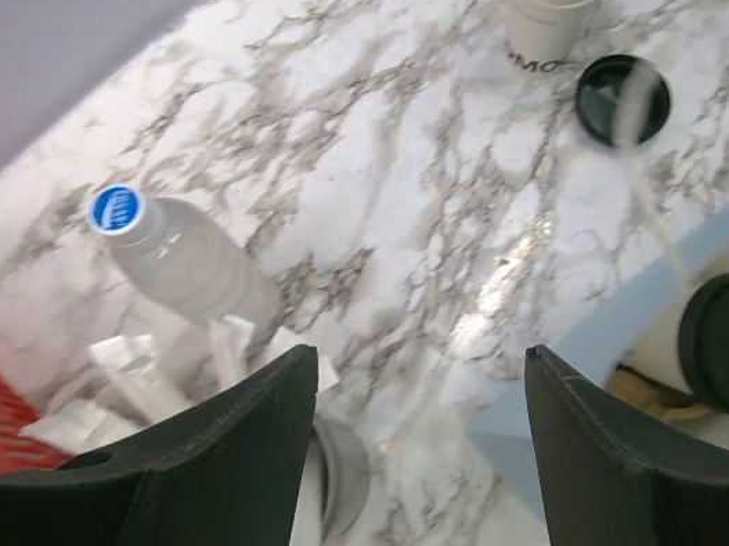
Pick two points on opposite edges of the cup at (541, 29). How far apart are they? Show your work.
Actual size ≈ 7.0 cm
Endpoints: (506, 22), (579, 38)
Size in pixels = √((579 − 506)² + (38 − 22)²) = 75 px
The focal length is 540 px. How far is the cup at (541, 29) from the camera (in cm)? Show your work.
Depth = focal length × actual size / size in pixels = 540 × 7.0 / 75 = 50.4 cm
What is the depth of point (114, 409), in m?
0.448
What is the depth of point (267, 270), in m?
0.486
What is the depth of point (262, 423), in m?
0.103
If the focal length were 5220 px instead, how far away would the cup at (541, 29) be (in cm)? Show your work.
Depth = focal length × actual size / size in pixels = 5220 × 7.0 / 75 = 487.2 cm
